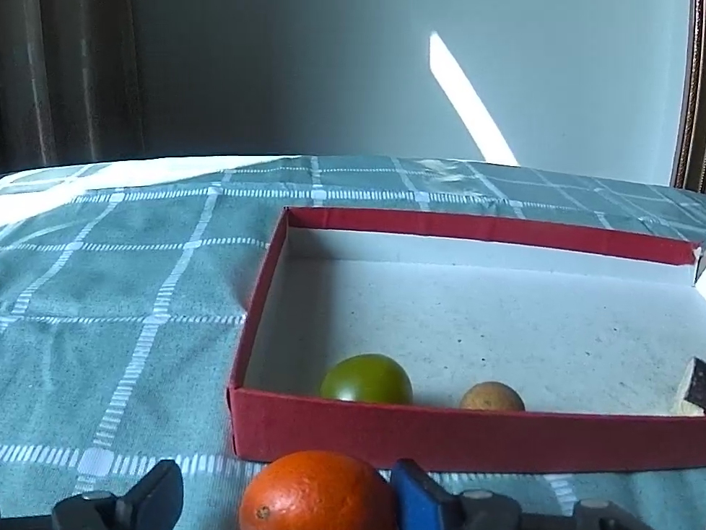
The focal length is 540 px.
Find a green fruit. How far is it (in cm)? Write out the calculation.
Location: (372, 376)
Edges: (325, 375), (409, 380)
Apparent size = √((409 - 325)² + (380 - 375)²) = 84 px
Physical size ≈ 3.1 cm
Depth = focal length × physical size / apparent size = 540 × 3.1 / 84 = 19.9 cm
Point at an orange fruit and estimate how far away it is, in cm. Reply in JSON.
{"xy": [315, 516], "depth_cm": 13.4}
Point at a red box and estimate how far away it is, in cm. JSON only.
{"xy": [600, 318], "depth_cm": 28.3}
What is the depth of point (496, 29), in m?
0.895
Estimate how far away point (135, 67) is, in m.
1.132
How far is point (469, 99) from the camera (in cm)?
99.0
